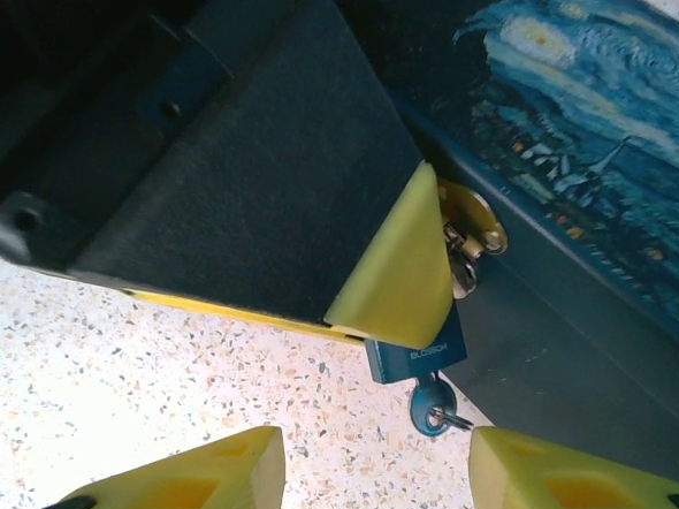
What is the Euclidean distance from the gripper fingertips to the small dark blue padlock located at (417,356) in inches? Around 0.9 inches
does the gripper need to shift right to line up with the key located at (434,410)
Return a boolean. True
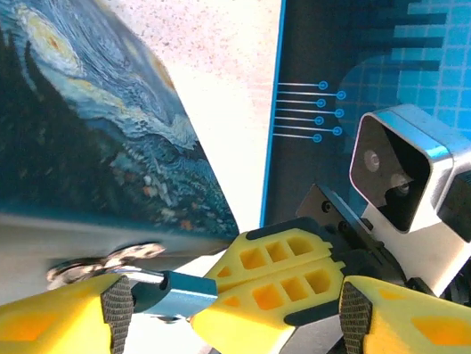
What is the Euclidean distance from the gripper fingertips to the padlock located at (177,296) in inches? Around 1.6 inches
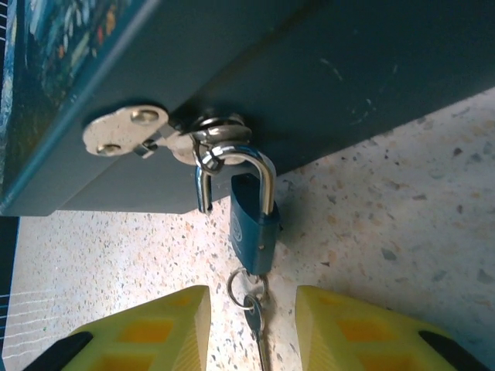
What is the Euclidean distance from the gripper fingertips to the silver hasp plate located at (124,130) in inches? Around 2.5 inches
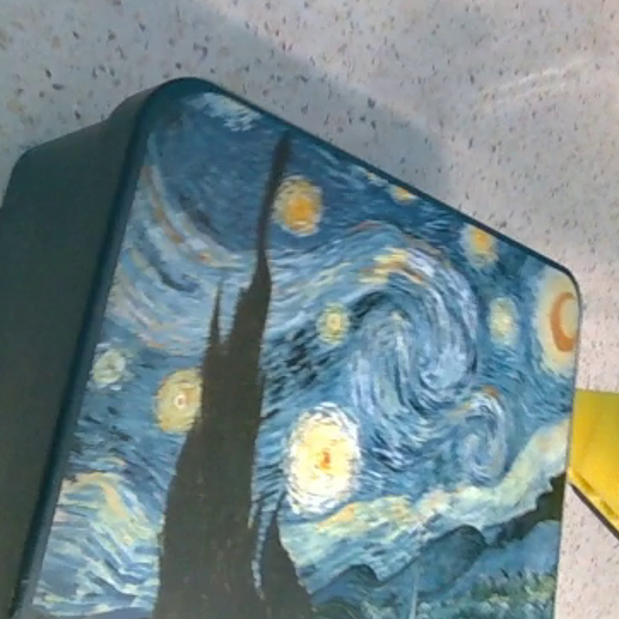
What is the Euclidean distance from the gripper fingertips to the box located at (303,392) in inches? Around 1.9 inches
